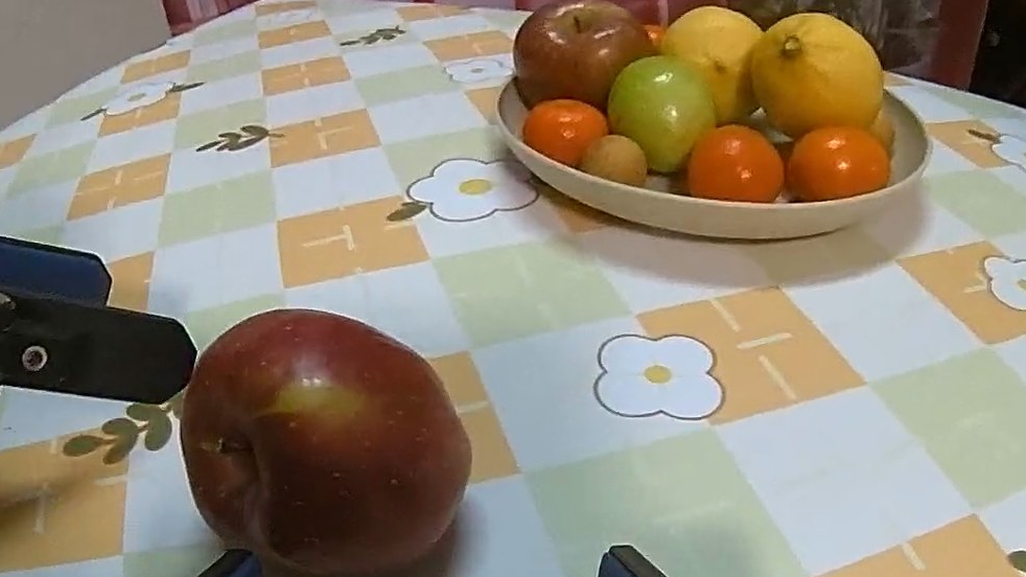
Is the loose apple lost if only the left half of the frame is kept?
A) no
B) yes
A
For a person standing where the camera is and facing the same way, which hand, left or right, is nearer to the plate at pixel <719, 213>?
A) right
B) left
A
